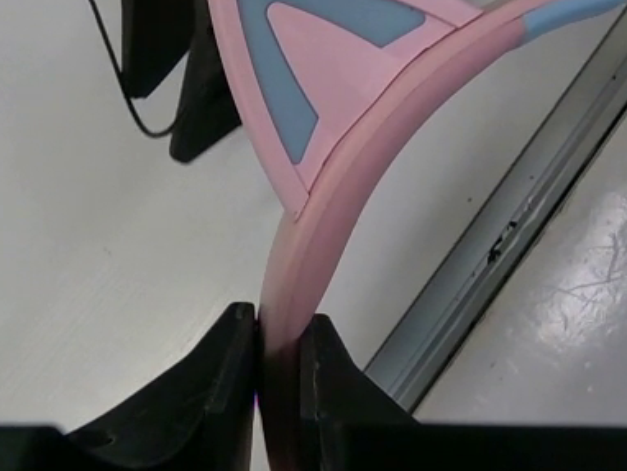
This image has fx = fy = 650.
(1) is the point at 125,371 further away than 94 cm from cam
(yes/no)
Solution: No
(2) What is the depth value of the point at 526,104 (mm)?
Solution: Approx. 458 mm
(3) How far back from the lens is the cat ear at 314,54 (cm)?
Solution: Approx. 11.8 cm
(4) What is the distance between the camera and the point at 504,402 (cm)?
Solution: Approx. 41.9 cm
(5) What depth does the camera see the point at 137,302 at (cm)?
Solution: Approx. 42.7 cm
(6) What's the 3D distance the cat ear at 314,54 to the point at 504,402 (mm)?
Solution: Approx. 355 mm
